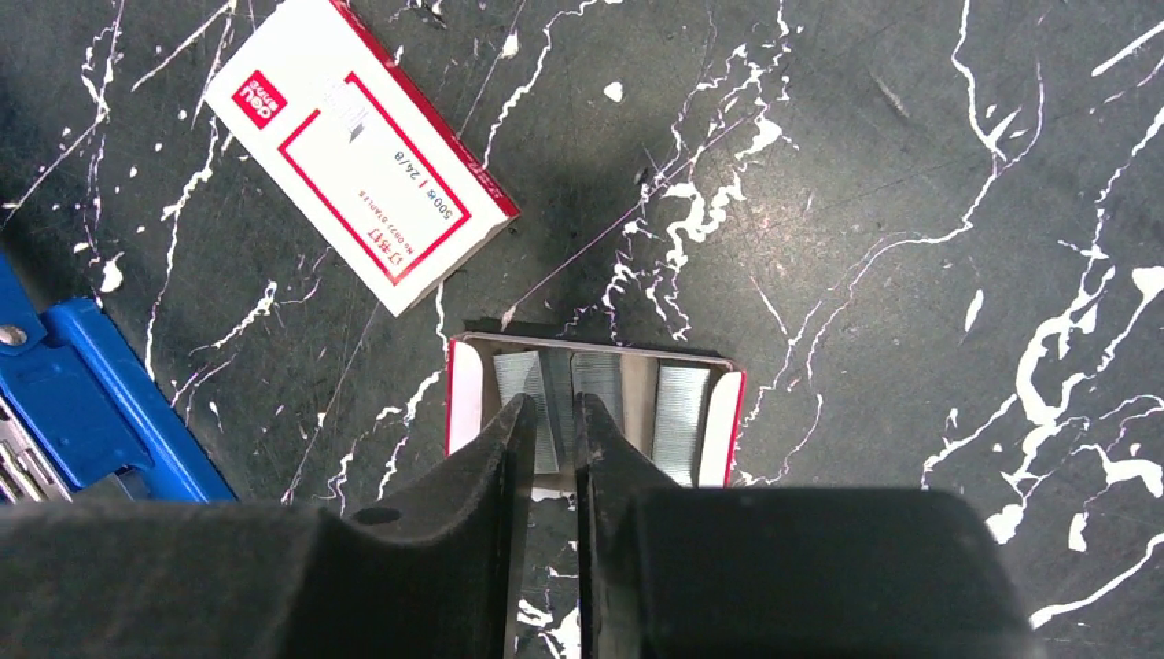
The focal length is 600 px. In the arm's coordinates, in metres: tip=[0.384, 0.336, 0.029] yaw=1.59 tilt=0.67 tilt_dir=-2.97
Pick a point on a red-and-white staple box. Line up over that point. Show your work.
Red-and-white staple box: pixel (360, 151)
Where the gripper would land: (553, 402)
Gap right in the picture ≈ -0.044 m
Gap up in the picture ≈ 0.062 m
Picture right, in the arm's axes = (cos(yaw), sin(yaw)) = (cos(1.59), sin(1.59)) = (-0.019, 1.000)
Picture up, in the arm's axes = (-sin(yaw), cos(yaw)) = (-1.000, -0.019)
Move = gap right × picture right + gap up × picture up = -0.044 × (-0.019, 1.000) + 0.062 × (-1.000, -0.019) = (-0.061, -0.045) m
Target = tip + move = (0.384, 0.336) + (-0.061, -0.045) = (0.323, 0.291) m
Length of the move = √((-0.061)² + (-0.045)²) = 0.076 m
Lined up before the move (within 0.02 m)? 0.076 ≥ 0.02, so no
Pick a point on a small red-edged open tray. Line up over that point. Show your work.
Small red-edged open tray: pixel (715, 412)
Where the gripper would land: (553, 402)
Gap right in the picture ≈ 0.041 m
Gap up in the picture ≈ -0.001 m
Picture right, in the arm's axes = (cos(yaw), sin(yaw)) = (cos(1.59), sin(1.59)) = (-0.019, 1.000)
Picture up, in the arm's axes = (-sin(yaw), cos(yaw)) = (-1.000, -0.019)
Move = gap right × picture right + gap up × picture up = 0.041 × (-0.019, 1.000) + (-0.001) × (-1.000, -0.019) = (0.000, 0.041) m
Target = tip + move = (0.384, 0.336) + (0.000, 0.041) = (0.384, 0.377) m
Length of the move = √(0.000² + 0.041²) = 0.041 m
Lined up before the move (within 0.02 m)? 0.041 ≥ 0.02, so no
